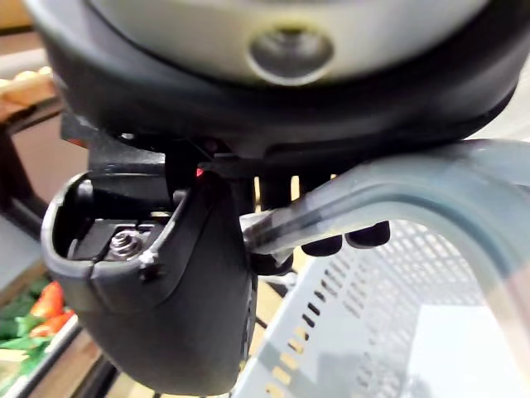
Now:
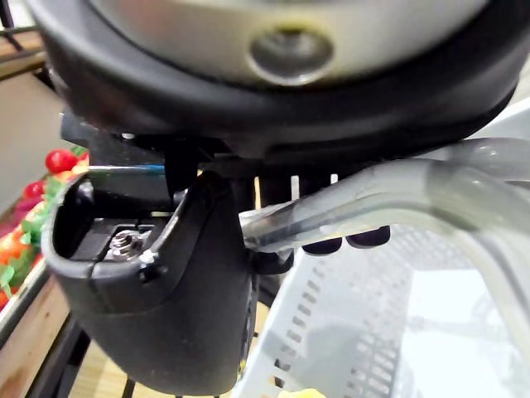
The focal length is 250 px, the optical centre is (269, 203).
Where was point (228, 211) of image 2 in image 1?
on the gripper
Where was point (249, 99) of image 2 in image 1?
moved
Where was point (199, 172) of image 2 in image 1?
on the gripper
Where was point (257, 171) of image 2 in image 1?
on the gripper
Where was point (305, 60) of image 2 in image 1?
on the gripper
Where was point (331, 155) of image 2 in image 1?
on the gripper
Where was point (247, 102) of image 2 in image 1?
moved
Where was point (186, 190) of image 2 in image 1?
on the gripper
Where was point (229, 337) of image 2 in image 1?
on the gripper
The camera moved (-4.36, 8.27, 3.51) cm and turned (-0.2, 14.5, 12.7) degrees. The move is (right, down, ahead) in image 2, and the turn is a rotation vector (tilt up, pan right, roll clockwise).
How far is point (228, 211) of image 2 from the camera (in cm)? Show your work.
Match in image 1: it moves with the camera, so can't triangulate
Estimated depth: about 7.7 cm
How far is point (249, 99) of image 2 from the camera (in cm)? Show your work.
Match in image 1: it moved, so can't triangulate
Estimated depth: about 5.0 cm
